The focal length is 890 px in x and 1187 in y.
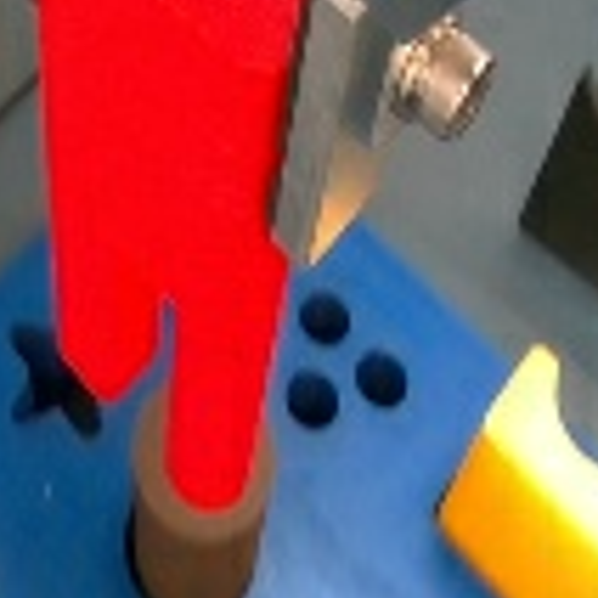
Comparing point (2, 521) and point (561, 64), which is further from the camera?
point (561, 64)

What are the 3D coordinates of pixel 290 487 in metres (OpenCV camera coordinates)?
(-0.004, 0.048, 0.304)

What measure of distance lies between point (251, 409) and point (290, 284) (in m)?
0.165

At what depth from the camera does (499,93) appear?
46.7 cm

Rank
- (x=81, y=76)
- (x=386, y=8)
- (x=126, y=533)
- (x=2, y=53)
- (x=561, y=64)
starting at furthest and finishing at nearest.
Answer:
(x=561, y=64), (x=2, y=53), (x=126, y=533), (x=81, y=76), (x=386, y=8)

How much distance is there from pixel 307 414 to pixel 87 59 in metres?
0.213

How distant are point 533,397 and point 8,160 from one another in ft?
0.827

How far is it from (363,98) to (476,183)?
33.5cm

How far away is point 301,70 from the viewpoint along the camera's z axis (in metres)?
0.115

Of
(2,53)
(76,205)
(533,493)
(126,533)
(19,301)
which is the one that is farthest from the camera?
(2,53)

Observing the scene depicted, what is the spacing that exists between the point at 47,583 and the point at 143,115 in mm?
175

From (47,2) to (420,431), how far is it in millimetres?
211

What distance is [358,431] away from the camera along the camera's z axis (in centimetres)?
31.7

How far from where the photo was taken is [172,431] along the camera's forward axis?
0.187 m

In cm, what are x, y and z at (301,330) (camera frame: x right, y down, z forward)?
(0.0, 0.8, 33.2)

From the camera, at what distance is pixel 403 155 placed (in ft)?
1.443

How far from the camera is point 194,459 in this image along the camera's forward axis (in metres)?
0.188

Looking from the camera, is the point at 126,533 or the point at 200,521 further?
the point at 126,533

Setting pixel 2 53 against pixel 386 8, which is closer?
pixel 386 8

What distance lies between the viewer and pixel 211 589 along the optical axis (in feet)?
0.862

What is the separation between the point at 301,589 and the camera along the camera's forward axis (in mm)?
290

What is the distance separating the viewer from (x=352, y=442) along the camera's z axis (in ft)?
1.035

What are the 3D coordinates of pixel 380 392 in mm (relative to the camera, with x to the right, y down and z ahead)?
(30, 26, 351)
